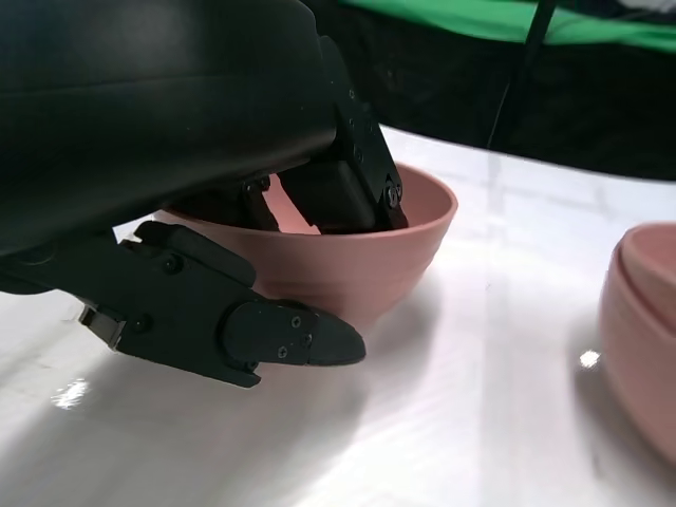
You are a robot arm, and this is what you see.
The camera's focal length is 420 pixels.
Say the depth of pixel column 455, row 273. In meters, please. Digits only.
0.227
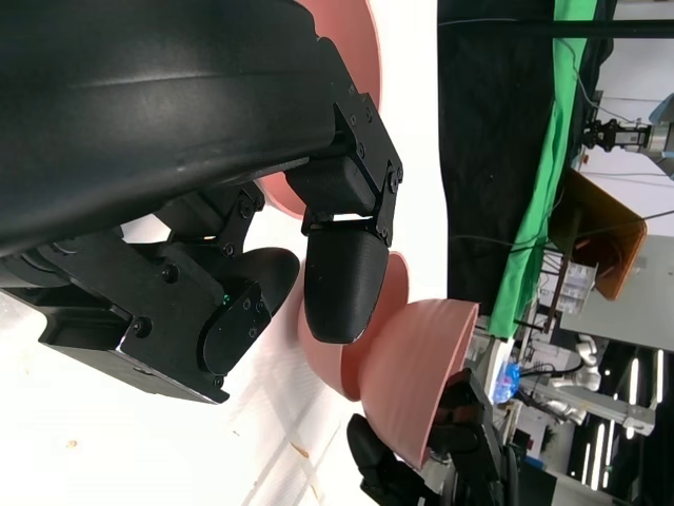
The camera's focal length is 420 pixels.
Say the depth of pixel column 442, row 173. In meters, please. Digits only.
0.909
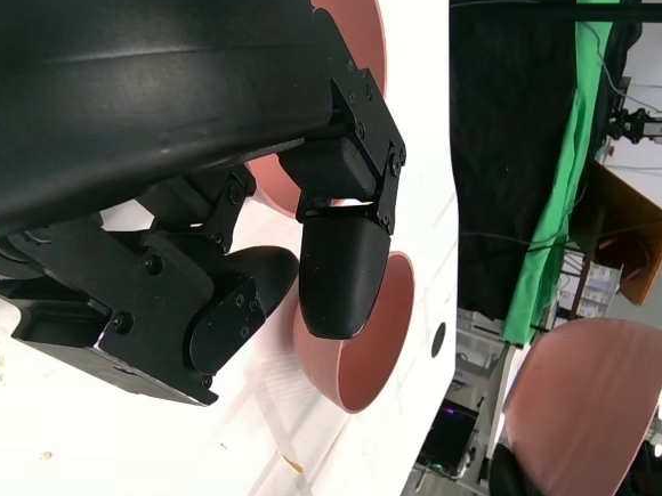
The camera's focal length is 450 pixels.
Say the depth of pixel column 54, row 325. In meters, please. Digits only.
0.080
